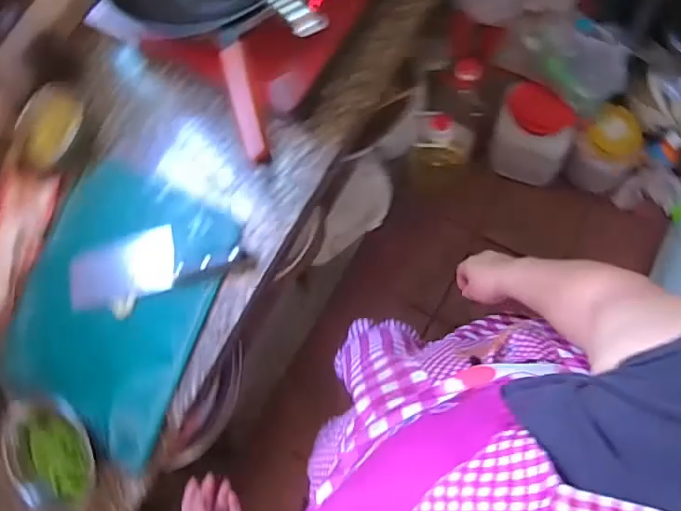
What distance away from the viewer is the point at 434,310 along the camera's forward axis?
59.78 inches

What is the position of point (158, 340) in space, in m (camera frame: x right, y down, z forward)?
(-0.247, 0.122, 0.751)

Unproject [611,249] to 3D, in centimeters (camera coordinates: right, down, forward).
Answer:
(69.6, 0.7, 136.3)

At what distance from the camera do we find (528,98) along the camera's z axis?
120.2 cm

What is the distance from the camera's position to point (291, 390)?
4.584 feet

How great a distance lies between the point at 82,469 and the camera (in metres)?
0.714

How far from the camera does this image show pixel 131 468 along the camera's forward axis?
2.347 feet

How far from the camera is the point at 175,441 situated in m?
0.754

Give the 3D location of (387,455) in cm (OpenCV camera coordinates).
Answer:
(2.5, 11.8, 31.9)

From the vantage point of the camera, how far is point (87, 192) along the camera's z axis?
0.822m

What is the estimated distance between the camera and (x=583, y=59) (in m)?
1.085

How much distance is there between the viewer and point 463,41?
4.161 feet
